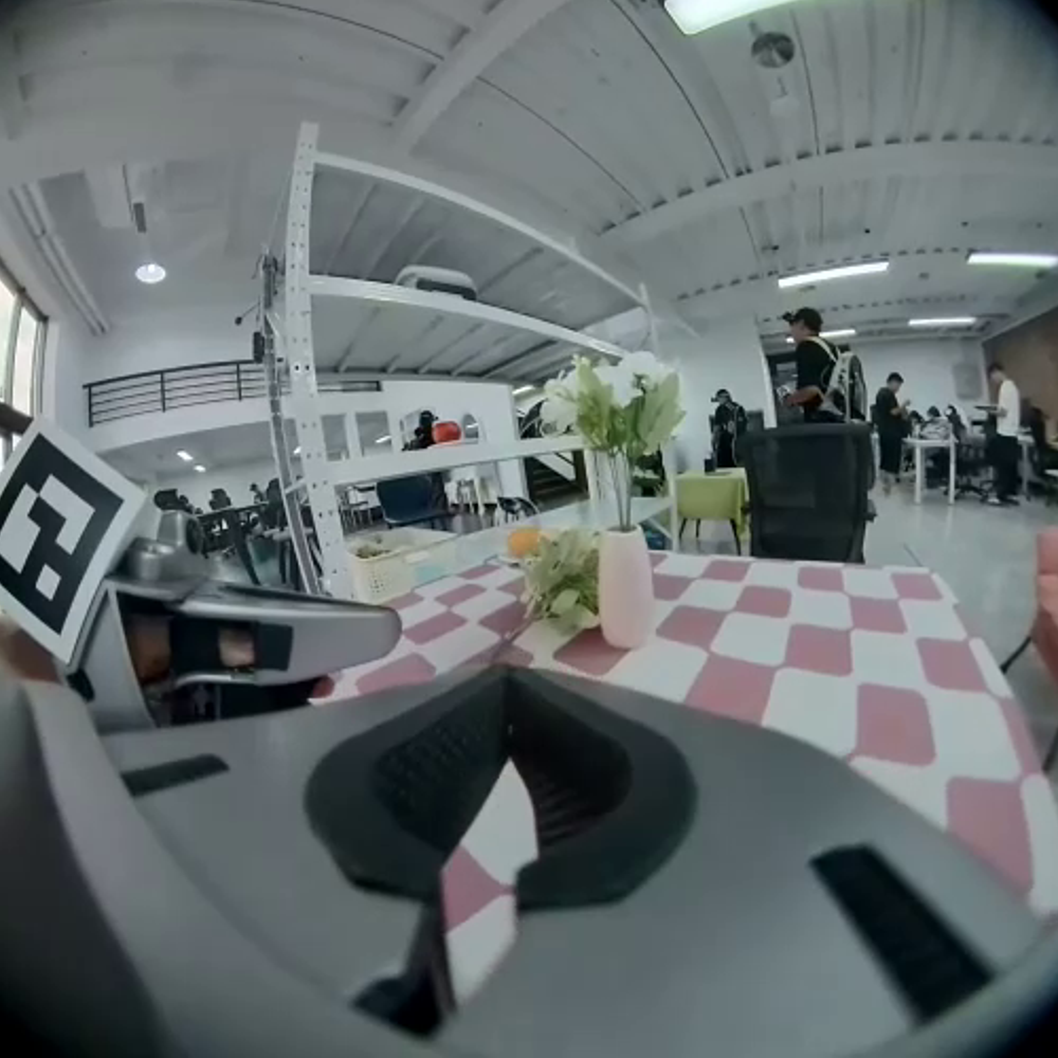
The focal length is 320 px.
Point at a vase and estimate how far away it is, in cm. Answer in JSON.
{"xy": [627, 589], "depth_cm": 30.0}
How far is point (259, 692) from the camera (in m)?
0.12
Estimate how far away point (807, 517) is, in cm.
102.0
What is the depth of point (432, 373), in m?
1.38
